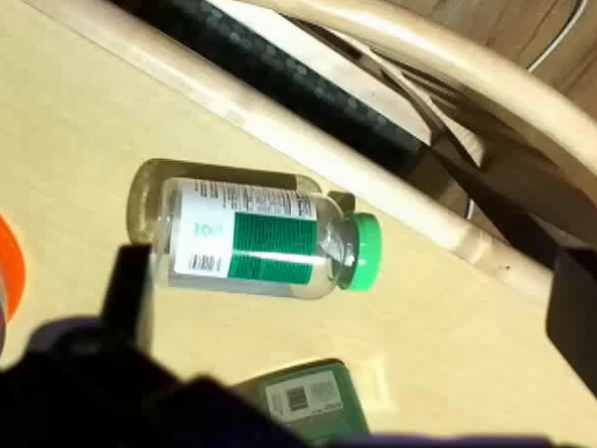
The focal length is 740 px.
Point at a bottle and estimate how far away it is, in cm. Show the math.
Location: (253, 239)
Edge pixels: (157, 230), (381, 251)
Apparent size = sqrt((381 - 157)^2 + (251 - 230)^2) = 225 px
Real size ≈ 16.1 cm
Depth = focal length * real size / apparent size = 740 * 16.1 / 225 = 53.0 cm
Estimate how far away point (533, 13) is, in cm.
140.0
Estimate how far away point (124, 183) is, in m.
0.568
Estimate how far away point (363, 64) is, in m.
0.908
